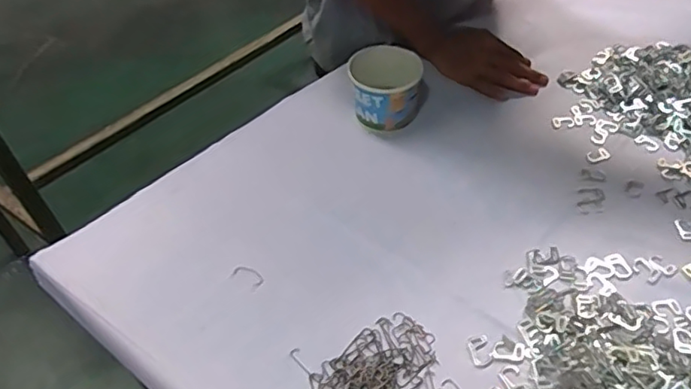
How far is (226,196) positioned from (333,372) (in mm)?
250

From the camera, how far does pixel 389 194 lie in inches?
26.63

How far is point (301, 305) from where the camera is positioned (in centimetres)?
58.5

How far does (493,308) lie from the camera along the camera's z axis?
55.6cm

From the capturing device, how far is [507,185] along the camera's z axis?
673 millimetres

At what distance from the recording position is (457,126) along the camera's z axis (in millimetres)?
750

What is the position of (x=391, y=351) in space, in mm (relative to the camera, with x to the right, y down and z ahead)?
(45, 146, 533)

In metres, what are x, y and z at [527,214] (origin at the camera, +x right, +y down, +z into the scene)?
(0.211, 0.023, 0.637)

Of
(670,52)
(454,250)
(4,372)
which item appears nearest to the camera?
(454,250)

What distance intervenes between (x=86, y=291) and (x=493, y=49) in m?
0.576

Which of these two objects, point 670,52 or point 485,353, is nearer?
point 485,353

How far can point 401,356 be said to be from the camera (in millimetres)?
529

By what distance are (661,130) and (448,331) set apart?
42.1 cm

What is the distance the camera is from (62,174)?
143.8 cm

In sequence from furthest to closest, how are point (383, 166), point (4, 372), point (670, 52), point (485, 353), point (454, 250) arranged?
point (4, 372), point (670, 52), point (383, 166), point (454, 250), point (485, 353)

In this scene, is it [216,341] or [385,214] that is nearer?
[216,341]

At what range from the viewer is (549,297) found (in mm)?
553

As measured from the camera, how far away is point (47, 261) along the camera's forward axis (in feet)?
2.104

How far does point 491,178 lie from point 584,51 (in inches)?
13.05

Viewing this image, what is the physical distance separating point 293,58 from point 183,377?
1287 millimetres

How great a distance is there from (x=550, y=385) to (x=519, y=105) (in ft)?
1.364

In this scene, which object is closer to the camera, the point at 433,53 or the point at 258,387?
the point at 258,387

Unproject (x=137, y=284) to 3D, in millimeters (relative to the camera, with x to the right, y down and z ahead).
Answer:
(-203, 90, 620)
